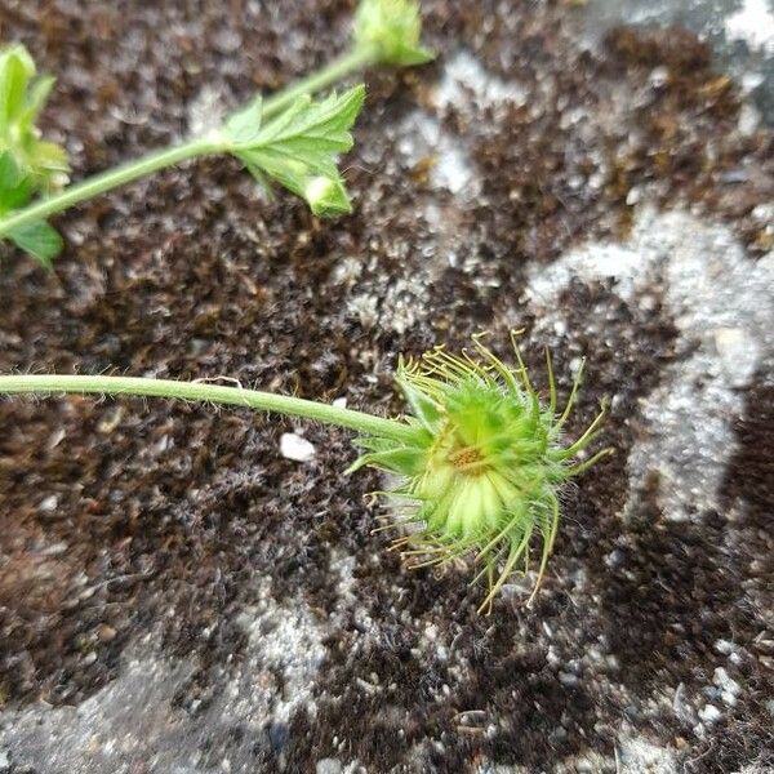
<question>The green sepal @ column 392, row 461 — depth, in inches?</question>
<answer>3.7 inches</answer>
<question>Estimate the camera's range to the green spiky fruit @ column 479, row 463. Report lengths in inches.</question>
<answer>3.7 inches</answer>
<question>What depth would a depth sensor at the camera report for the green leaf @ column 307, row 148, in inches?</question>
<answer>4.0 inches</answer>
